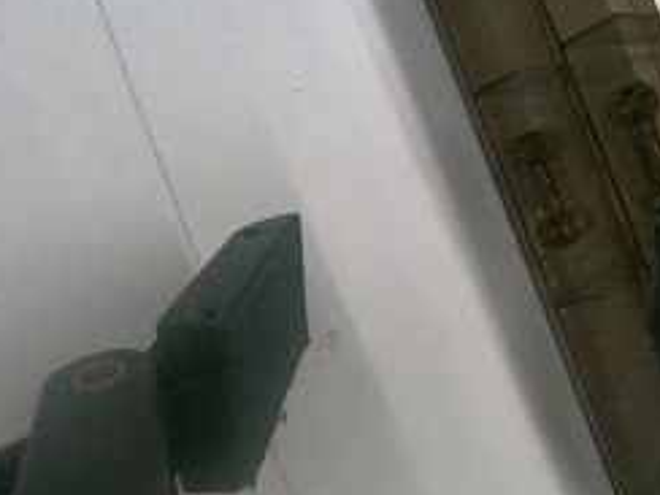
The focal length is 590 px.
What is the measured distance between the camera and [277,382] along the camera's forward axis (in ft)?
0.286

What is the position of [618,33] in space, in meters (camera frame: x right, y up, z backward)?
(0.072, 0.054, -0.136)

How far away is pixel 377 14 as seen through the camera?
16.6cm

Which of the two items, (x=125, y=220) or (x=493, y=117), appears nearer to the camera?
(x=125, y=220)

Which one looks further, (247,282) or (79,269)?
(79,269)

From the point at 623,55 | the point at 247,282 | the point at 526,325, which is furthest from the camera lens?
the point at 526,325

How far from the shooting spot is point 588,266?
161mm

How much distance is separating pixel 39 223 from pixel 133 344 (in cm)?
2.6

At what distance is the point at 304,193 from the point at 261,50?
36 mm

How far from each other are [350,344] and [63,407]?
0.080m

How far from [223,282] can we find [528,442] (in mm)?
120

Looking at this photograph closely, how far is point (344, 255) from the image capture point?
142mm

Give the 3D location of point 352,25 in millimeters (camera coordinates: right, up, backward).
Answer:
(7, 61, -160)

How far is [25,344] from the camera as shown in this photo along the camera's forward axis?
10.4cm

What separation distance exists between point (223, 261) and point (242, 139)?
0.183 ft

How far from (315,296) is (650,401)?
0.103 m

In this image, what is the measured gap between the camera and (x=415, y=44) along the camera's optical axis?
6.80 inches

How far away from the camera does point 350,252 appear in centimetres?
14.3

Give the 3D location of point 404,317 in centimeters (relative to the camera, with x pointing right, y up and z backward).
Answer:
(1.9, -1.8, -14.8)

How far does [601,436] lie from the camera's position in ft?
0.569

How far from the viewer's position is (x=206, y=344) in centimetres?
7.0

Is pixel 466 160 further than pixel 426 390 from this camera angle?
Yes

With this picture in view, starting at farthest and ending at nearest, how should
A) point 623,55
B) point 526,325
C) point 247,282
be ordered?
point 526,325 > point 623,55 > point 247,282
